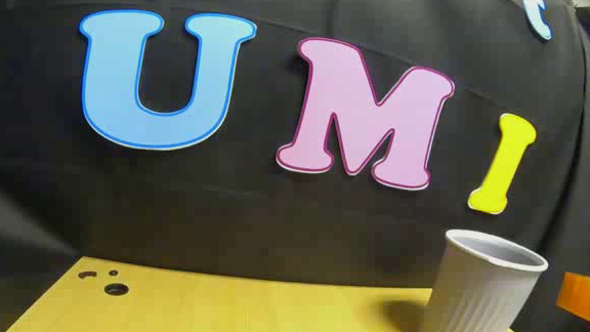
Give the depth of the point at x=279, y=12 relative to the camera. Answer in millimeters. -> 580 mm
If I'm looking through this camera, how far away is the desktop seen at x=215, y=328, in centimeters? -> 53.3 cm
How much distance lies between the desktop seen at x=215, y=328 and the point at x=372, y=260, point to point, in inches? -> 16.8 in
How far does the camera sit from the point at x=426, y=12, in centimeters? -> 63.3 cm
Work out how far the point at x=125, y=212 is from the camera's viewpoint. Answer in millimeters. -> 630 mm
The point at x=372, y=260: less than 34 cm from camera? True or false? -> false
